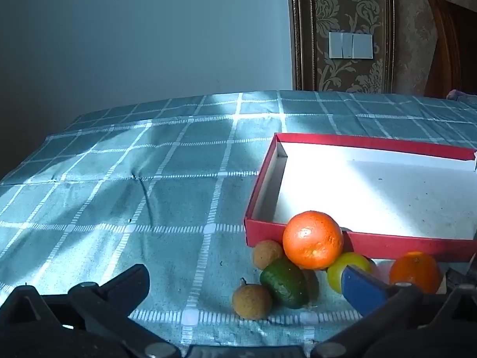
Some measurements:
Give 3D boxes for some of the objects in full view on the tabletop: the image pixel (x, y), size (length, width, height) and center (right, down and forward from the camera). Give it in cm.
brown longan fruit: [250, 301]; [2.8, 2.1, 2.5]; [1.0, 9.1, 19.7] cm
green avocado: [286, 282]; [3.6, 2.5, 2.8]; [3.6, 8.2, 20.5] cm

